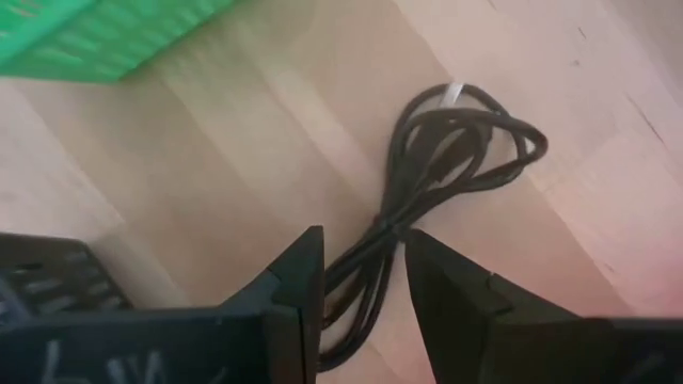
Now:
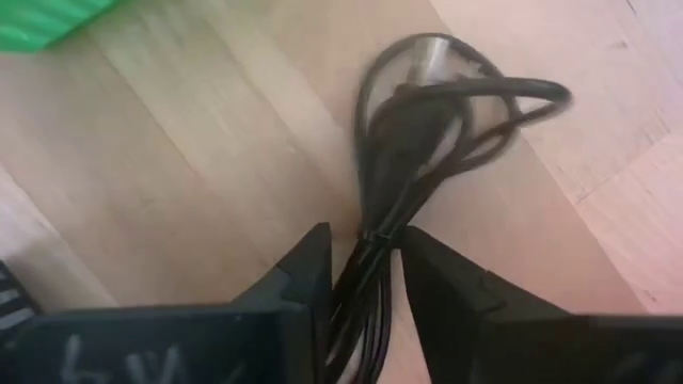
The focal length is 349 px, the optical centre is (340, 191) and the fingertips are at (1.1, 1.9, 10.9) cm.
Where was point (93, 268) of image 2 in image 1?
[154, 251]
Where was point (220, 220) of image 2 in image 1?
[259, 217]
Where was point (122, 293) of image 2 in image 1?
[177, 274]
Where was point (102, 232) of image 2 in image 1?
[162, 222]
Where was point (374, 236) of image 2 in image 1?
[385, 224]
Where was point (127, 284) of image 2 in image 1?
[181, 265]
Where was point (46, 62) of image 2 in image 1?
[120, 89]
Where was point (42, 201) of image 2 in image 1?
[114, 198]
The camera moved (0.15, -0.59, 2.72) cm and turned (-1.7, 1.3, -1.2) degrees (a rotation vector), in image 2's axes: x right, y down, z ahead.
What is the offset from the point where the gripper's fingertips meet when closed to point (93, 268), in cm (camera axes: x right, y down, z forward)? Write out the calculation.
In image 1: (154, 251)
Lens distortion: small
Without the rotation = (154, 251) rotated by (1.7, -1.3, 1.2) degrees = (143, 237)
Shift in x = 143 - 93 = 50 px
Pixels from centre = 143 - 340 = -197 px
Depth = (focal length × move right - pixels from centre × move ahead) / shift = (349 × 0.15 - (-197) × 2.72) / 50 = (52.35 - (-535.84)) / 50 = 588.19 / 50 = 11.8 cm
Right of the camera = (x - centre x) × depth / focal length = (93 - 340) × 11.8 / 349 = -8.4 cm
Down from the camera = (y - centre y) × depth / focal length = (268 - 191) × 11.8 / 349 = 2.6 cm
Offset = (right, down, depth) - fingertips = (-8.4, 2.6, 11.8) - (1.1, 1.9, 10.9) = (-9.5, 0.7, 0.9) cm
Would the fingertips close on that exact spot? no
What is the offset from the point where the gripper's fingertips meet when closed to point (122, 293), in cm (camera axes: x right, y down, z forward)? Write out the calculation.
In image 1: (177, 274)
Lens distortion: small
Without the rotation = (177, 274) rotated by (1.7, -1.3, 1.2) degrees = (167, 260)
Shift in x = 167 - 122 = 45 px
Pixels from centre = 167 - 340 = -173 px
Depth = (focal length × move right - pixels from centre × move ahead) / shift = (349 × 0.15 - (-173) × 2.72) / 45 = (52.35 - (-470.56)) / 45 = 522.91 / 45 = 11.6 cm
Right of the camera = (x - centre x) × depth / focal length = (122 - 340) × 11.6 / 349 = -7.2 cm
Down from the camera = (y - centre y) × depth / focal length = (293 - 191) × 11.6 / 349 = 3.4 cm
Offset = (right, down, depth) - fingertips = (-7.2, 3.4, 11.6) - (1.1, 1.9, 10.9) = (-8.3, 1.5, 0.7) cm
Would the fingertips close on that exact spot? no
